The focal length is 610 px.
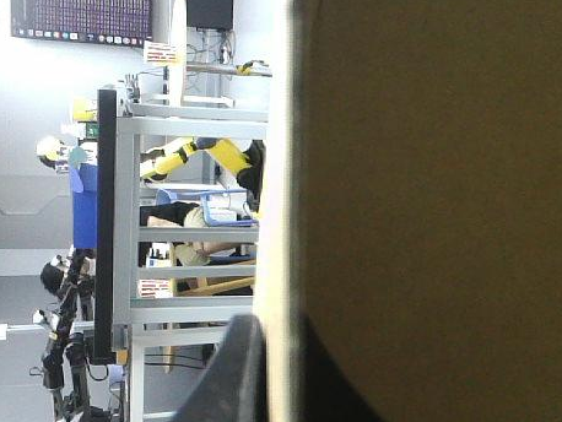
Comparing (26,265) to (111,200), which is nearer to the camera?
(111,200)

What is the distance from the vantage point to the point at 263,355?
0.10 meters

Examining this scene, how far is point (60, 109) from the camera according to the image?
470.5cm

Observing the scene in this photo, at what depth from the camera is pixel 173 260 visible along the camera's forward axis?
11.083 ft

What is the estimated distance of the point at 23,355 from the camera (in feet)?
12.96

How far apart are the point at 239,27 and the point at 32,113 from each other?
173.4 cm

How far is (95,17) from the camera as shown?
459.5 cm

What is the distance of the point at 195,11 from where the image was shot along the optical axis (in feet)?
15.01

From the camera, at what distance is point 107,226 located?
1541mm

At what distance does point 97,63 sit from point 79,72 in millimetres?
160

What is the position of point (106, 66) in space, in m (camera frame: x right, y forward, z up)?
(-1.369, 4.713, 1.132)

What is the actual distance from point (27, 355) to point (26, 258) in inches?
47.07

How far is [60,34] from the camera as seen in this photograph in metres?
4.56

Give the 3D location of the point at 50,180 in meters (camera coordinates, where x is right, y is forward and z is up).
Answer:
(-1.840, 4.825, 0.241)

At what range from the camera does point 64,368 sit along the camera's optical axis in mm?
1869

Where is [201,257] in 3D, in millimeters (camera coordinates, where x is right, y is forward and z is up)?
(-443, 3386, -258)

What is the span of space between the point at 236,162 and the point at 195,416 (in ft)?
10.02

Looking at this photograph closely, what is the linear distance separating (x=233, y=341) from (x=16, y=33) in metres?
4.99

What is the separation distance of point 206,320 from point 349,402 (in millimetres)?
1653
